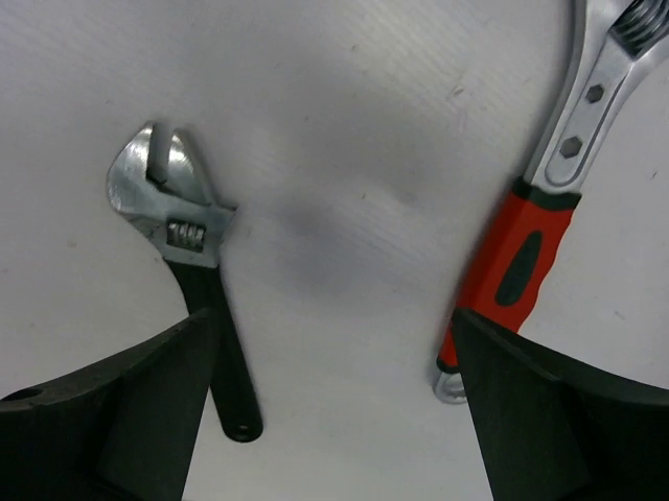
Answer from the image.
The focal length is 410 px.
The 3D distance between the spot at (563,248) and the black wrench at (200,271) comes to 17.3 centimeters.
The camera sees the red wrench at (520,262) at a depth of 18.4 centimeters.
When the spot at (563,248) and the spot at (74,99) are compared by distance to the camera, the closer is the spot at (74,99).
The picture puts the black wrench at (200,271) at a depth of 18.3 centimeters.
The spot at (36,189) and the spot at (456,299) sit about 19.5 centimeters from each other.
